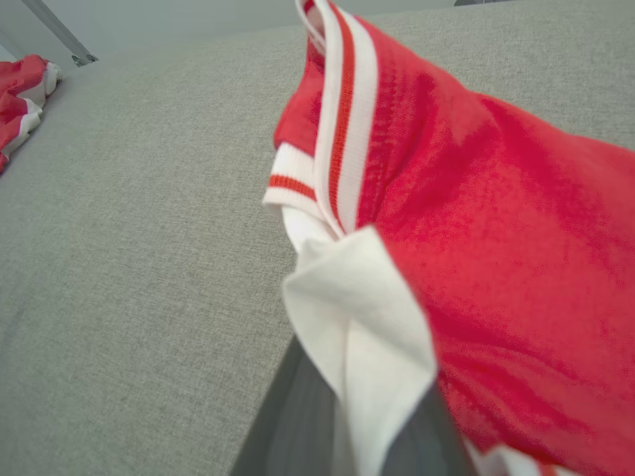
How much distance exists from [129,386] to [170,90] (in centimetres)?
27.2

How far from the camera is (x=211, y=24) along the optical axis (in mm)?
694

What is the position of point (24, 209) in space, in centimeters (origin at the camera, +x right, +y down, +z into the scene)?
(-27.1, -2.7, 31.0)

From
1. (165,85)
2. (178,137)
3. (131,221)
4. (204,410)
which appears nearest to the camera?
(204,410)

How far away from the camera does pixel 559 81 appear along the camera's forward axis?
18.1 centimetres

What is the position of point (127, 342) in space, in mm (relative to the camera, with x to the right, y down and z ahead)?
(-109, 60, 194)

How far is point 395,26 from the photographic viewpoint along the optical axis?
0.907 feet

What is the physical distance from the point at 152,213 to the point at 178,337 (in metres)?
0.099

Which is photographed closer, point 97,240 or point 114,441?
point 114,441

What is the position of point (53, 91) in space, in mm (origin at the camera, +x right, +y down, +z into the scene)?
(-363, -202, 456)

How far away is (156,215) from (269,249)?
0.100 metres

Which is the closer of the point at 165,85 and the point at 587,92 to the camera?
the point at 587,92

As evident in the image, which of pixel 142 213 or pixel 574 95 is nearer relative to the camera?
pixel 574 95

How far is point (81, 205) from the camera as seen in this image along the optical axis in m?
0.275

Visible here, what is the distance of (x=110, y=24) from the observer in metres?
0.795

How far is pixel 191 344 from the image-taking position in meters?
0.177

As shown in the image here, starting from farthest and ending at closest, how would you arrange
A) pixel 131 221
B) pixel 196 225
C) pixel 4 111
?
pixel 4 111
pixel 131 221
pixel 196 225

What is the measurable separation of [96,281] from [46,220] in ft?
0.362

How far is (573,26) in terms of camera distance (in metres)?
0.207

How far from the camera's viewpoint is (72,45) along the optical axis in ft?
2.983

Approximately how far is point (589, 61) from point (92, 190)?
1.235 feet

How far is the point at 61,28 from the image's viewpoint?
0.862 metres

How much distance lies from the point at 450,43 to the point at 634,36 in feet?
0.385
